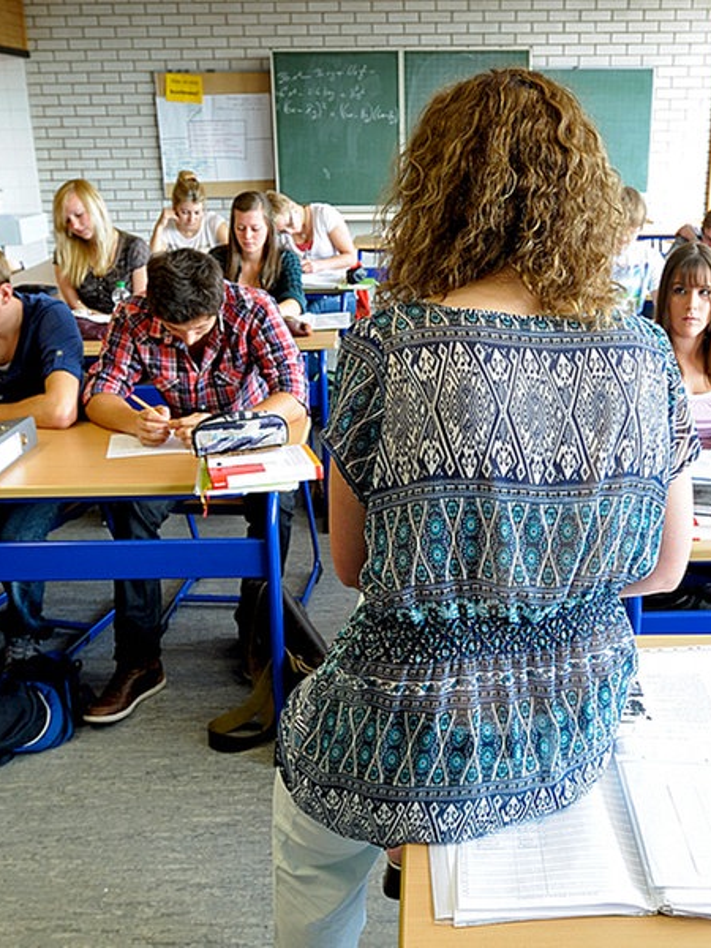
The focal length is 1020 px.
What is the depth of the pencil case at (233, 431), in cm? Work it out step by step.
Endpoints: (191, 440), (288, 426)
True size ≈ 24.2 cm
Size in pixels = √((288 - 191)² + (440 - 426)²) = 98 px
Distance from the camera = focal length · true size / size in pixels = 1020 · 24.2 / 98 = 251.9 cm
